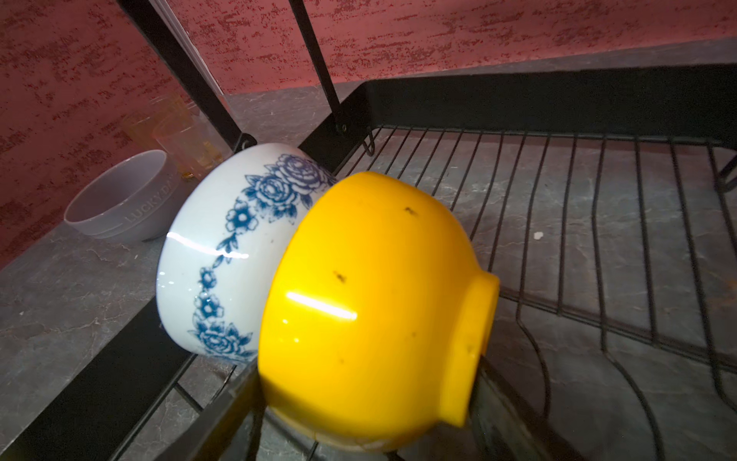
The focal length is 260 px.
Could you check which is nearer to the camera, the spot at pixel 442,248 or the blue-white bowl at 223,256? the spot at pixel 442,248
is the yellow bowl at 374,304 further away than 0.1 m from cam no
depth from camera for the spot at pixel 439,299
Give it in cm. 7.0 cm
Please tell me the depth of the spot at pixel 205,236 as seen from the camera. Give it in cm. 10.2 cm
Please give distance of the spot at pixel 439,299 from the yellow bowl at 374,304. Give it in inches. 0.7 in
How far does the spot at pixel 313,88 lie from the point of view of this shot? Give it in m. 0.496 m
